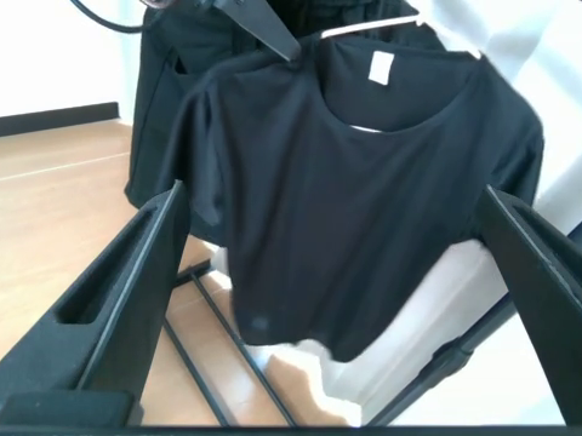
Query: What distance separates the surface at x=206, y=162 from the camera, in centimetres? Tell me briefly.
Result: In camera coordinates, the surface at x=206, y=162 has a depth of 49.1 cm.
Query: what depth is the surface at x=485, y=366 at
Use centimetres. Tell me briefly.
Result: In this image, the depth of the surface at x=485, y=366 is roughly 70.4 cm.
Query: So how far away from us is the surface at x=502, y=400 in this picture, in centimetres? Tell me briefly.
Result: In this image, the depth of the surface at x=502, y=400 is roughly 73.0 cm.
